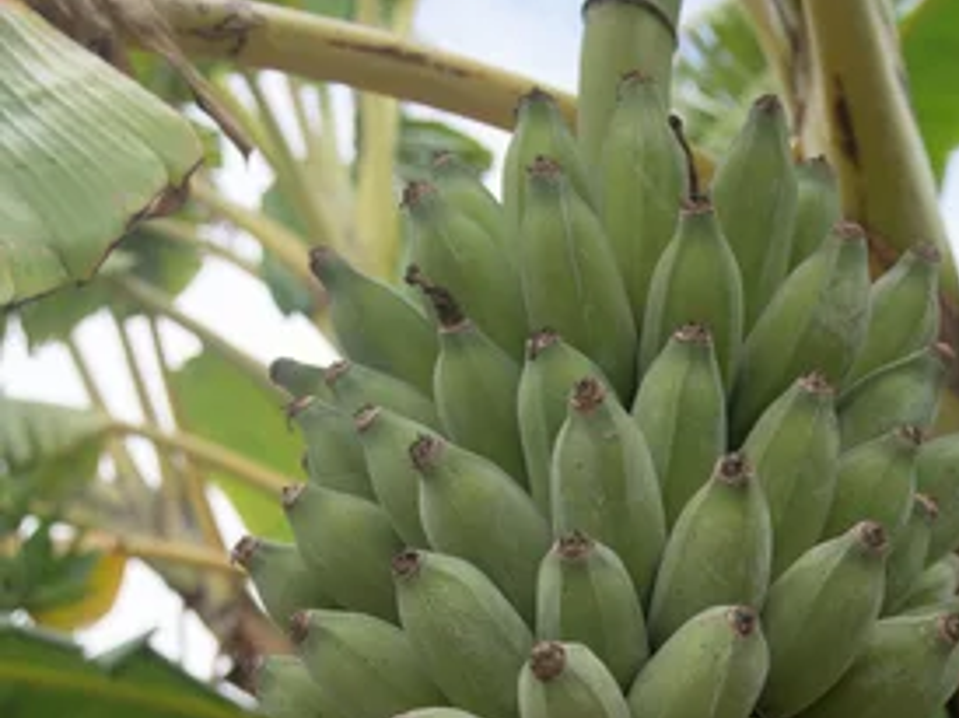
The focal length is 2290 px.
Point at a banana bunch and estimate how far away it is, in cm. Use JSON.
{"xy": [624, 604], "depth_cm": 100.8}
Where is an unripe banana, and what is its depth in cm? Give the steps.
Pixel: (638, 183)
Edge pixels: (635, 323), (642, 75)
Apparent span = sqrt((642 - 635)**2 + (323 - 75)**2) = 248 px
Actual span ~ 12.4 cm
Distance = focal length * actual span / apparent span = 2290 * 12.4 / 248 = 114.5 cm
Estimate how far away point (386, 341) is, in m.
1.161
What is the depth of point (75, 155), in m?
1.186
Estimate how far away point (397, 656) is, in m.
1.037
